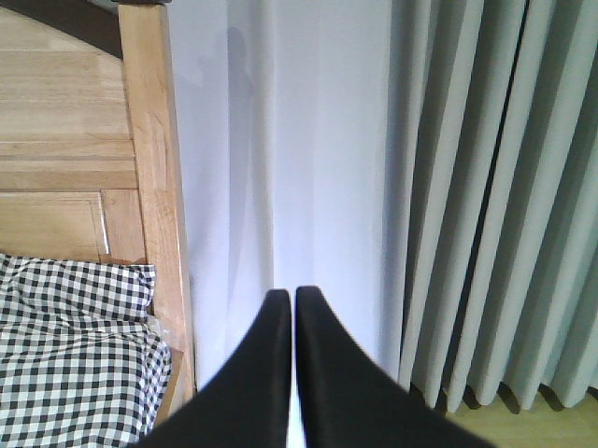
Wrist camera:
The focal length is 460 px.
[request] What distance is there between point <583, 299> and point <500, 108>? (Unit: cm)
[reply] 61.2
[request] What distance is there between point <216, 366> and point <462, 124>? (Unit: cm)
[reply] 74.9
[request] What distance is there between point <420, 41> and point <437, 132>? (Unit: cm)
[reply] 19.2
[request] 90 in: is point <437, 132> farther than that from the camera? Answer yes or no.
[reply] No.
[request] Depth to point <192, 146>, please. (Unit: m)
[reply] 0.901
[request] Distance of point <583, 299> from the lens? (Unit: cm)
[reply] 121.8
